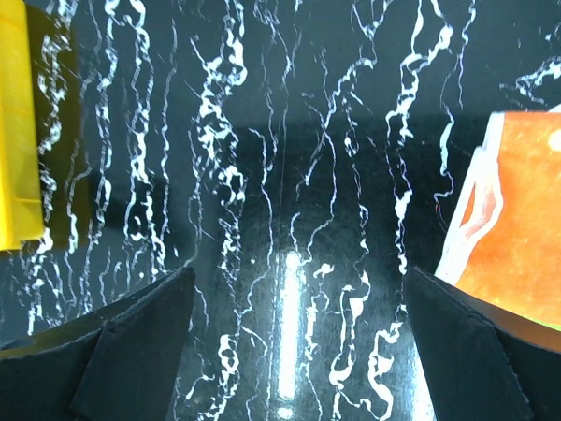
the orange towel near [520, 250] from gripper fingertips ... 0.157m
